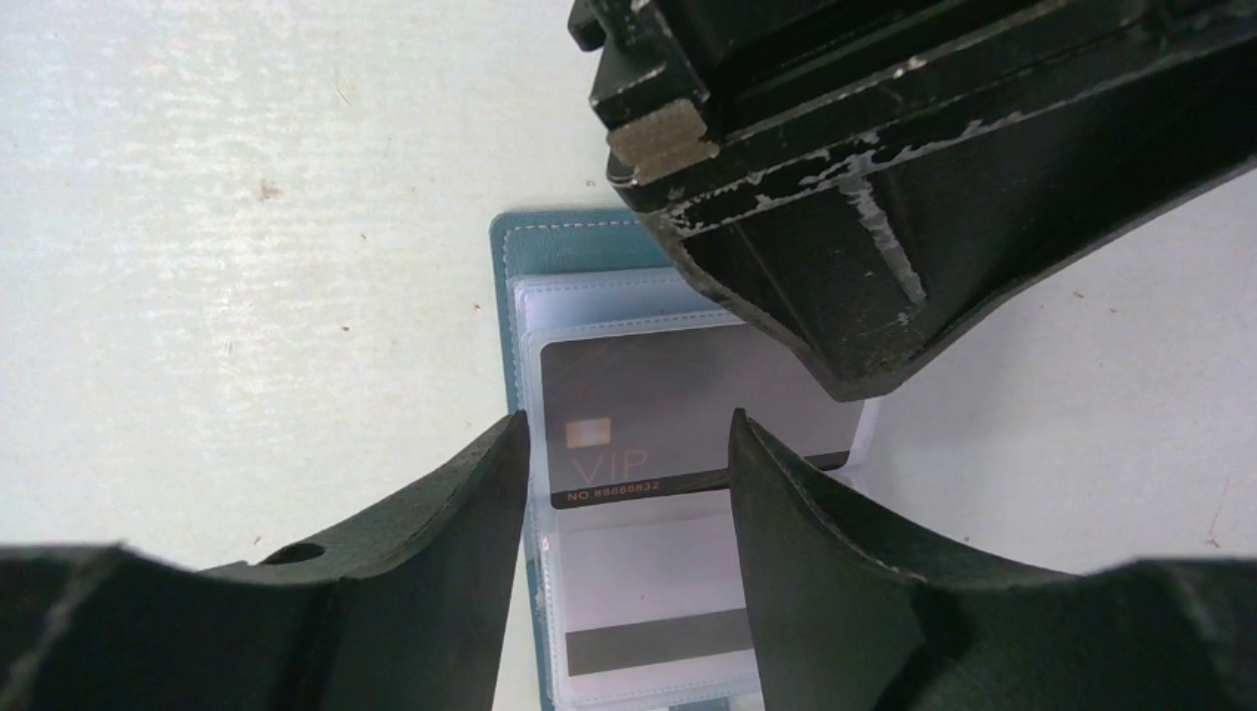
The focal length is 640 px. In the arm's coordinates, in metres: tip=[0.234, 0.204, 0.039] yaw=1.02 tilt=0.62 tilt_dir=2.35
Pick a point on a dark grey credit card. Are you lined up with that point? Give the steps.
Dark grey credit card: at (644, 391)
Going straight down, the gripper lands at: (618, 407)
Offset right in the image ≈ 0.006 m
Offset up in the image ≈ 0.004 m
Image right, in the arm's axes = (cos(yaw), sin(yaw)) = (cos(1.02), sin(1.02)) = (0.523, 0.852)
Image up, in the arm's axes = (-sin(yaw), cos(yaw)) = (-0.852, 0.523)
Move = offset right × image right + offset up × image up = 0.006 × (0.523, 0.852) + 0.004 × (-0.852, 0.523) = (0.000, 0.007) m
Goal = tip + move = (0.234, 0.204) + (0.000, 0.007) = (0.234, 0.211) m
Length of the move = √(0.000² + 0.007²) = 0.007 m
Lined up (within 0.02 m)? 0.007 < 0.02, so yes
